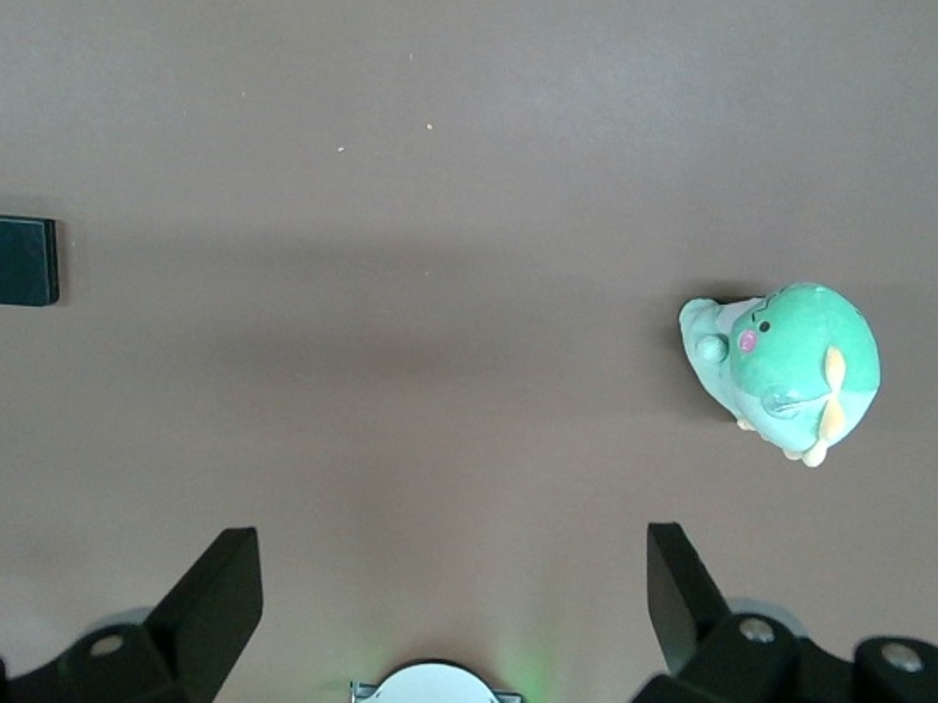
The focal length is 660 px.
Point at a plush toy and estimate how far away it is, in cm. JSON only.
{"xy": [787, 358], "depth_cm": 45.5}
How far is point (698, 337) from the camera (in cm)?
56.3
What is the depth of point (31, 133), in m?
0.598
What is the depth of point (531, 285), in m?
0.616
